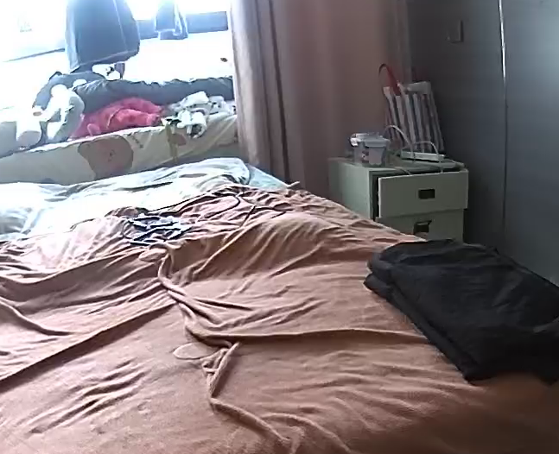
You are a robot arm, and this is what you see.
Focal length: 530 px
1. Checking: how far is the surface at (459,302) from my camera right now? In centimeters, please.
It's about 48.9cm away.
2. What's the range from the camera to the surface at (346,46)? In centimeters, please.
The surface at (346,46) sits about 177.2cm away.
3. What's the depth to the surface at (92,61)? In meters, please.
Around 1.734m.
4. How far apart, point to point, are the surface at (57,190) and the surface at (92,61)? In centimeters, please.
Straight line: 64.5cm.
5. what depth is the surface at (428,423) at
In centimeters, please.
The surface at (428,423) sits about 36.5cm away.
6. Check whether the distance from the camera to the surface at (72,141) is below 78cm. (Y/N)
N.
